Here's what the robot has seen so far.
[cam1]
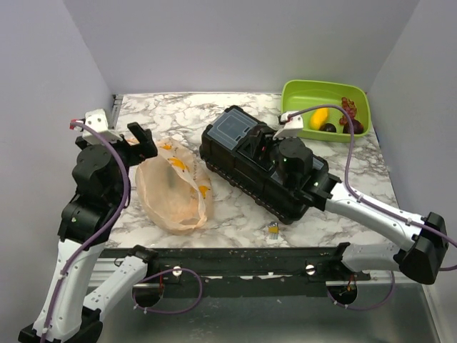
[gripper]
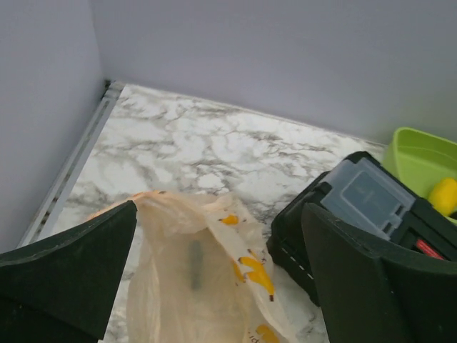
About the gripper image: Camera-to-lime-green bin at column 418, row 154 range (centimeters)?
Close to 80.4 centimeters.
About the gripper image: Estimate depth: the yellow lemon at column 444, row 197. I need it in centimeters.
Somewhere near 68.2 centimeters.
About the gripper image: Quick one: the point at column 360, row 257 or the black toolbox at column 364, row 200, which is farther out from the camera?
The black toolbox at column 364, row 200, I'd say.
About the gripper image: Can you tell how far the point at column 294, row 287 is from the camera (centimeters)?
I'd estimate 52.9 centimeters.
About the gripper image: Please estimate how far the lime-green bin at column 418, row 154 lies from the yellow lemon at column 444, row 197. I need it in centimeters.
Roughly 16.9 centimeters.
